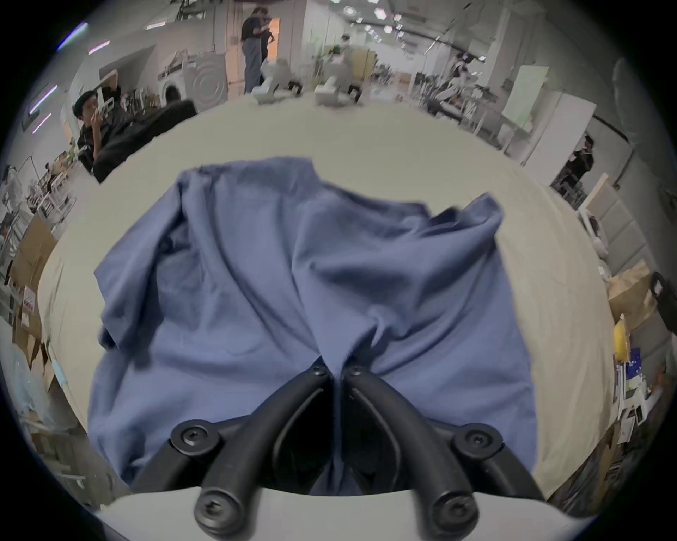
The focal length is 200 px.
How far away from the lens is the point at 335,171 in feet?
0.806

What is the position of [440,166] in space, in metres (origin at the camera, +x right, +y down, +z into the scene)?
(0.191, -0.199, 0.313)

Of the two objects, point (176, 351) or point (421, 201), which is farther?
point (421, 201)

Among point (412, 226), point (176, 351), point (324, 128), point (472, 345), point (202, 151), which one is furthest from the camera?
point (324, 128)

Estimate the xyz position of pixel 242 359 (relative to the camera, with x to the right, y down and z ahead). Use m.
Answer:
(-0.070, 0.064, 0.126)

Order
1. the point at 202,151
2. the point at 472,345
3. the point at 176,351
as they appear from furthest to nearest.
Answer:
the point at 202,151 > the point at 472,345 > the point at 176,351

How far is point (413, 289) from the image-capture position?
16.0 cm

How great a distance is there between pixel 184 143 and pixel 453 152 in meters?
0.620

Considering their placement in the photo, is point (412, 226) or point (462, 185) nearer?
point (412, 226)

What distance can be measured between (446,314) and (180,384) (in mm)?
240

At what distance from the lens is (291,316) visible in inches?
5.82

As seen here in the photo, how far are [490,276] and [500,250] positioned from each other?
0.059 m

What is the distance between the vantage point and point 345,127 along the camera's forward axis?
35.6 centimetres

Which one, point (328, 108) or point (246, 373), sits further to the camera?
point (328, 108)

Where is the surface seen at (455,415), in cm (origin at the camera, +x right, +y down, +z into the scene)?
(9.8, 12.1, 12.1)

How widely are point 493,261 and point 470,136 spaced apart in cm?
76.0

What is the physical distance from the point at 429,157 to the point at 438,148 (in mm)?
98

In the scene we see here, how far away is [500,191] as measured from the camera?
32.0cm

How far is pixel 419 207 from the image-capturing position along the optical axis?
0.218 meters

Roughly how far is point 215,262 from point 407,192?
0.237m

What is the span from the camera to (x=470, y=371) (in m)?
0.137

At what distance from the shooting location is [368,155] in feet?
0.936

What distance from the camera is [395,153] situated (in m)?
0.305
